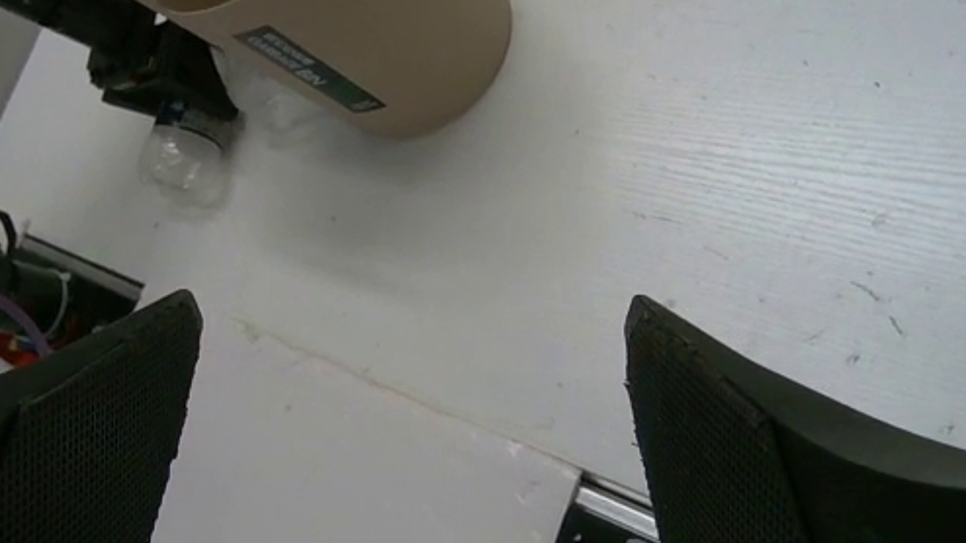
Question: lateral delta fingertips to the bin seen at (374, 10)
Use mm.
Answer: 34 millimeters left

Question: how much further forward from the gripper tips to the bin
Use mm.
Answer: 286 millimeters

